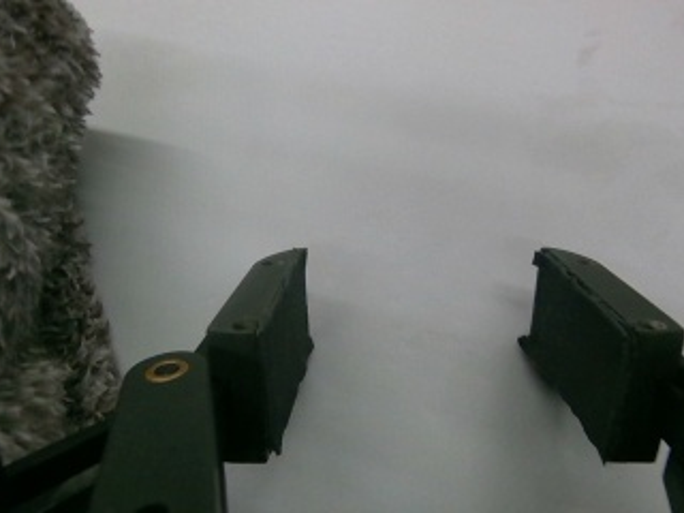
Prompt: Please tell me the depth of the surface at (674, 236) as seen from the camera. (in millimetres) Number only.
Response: 115

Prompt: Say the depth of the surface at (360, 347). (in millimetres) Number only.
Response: 112

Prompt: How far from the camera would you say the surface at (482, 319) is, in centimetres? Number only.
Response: 11.1

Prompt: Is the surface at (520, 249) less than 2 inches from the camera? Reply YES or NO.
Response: NO

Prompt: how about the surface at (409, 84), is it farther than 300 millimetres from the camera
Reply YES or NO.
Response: NO

